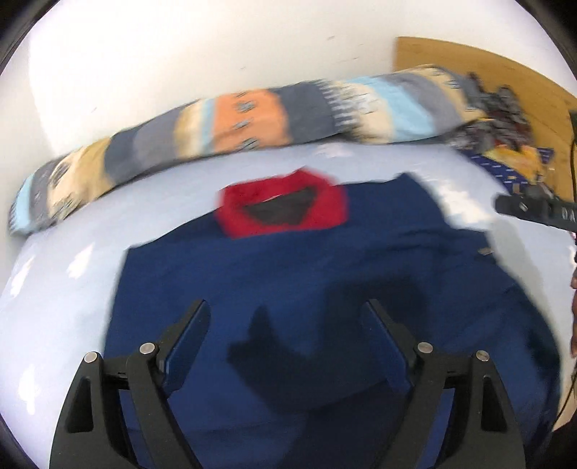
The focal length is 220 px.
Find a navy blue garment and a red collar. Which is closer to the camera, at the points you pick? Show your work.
Navy blue garment: at (287, 385), depth ≈ 15.6 cm
Red collar: at (327, 212), depth ≈ 29.3 cm
Comparison: 15.6 < 29.3
Closer: navy blue garment
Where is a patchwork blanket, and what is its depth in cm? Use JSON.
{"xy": [423, 101], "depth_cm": 45.0}
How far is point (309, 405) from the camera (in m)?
0.14
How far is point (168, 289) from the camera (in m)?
0.23
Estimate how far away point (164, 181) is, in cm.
45.5
